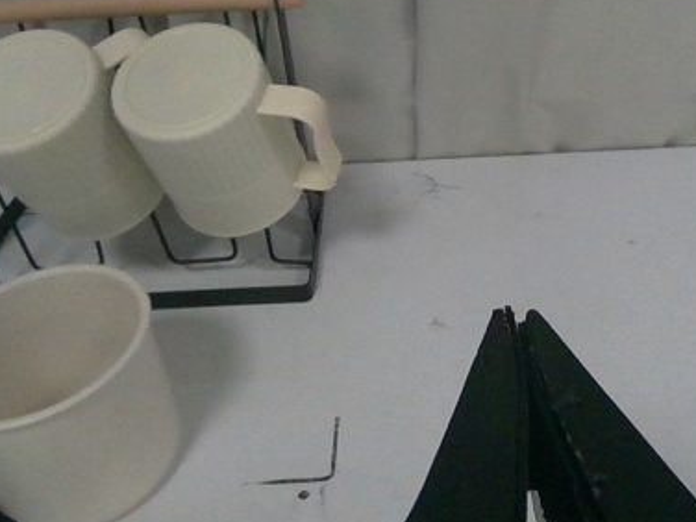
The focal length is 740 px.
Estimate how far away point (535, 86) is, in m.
0.536
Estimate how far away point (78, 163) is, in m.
0.363
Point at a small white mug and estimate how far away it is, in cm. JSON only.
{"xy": [200, 111], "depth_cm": 35.0}
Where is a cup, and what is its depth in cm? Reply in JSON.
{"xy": [41, 380], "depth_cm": 36.5}
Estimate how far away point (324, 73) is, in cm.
51.8
